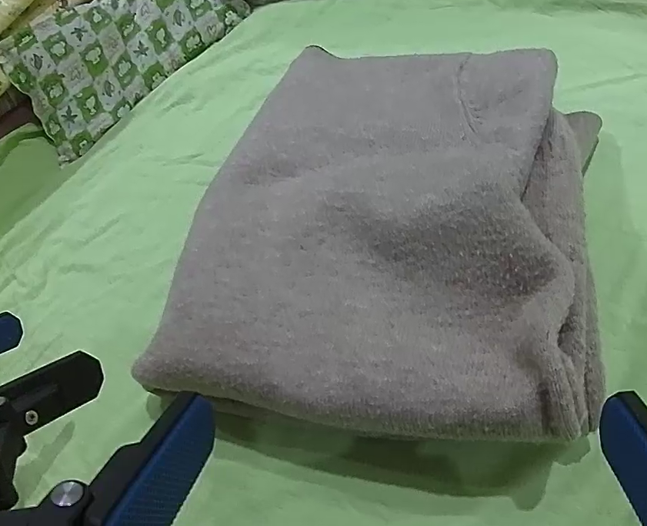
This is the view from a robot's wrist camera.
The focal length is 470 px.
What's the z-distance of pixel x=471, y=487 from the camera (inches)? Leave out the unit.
6.9
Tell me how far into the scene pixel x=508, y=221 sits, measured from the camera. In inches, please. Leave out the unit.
6.6
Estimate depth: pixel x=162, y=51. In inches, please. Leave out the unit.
22.8
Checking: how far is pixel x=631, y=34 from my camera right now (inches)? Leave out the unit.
12.2
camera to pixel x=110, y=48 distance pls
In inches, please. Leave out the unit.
22.0
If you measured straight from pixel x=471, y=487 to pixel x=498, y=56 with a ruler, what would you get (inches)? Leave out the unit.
10.0
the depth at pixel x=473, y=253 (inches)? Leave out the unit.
6.9
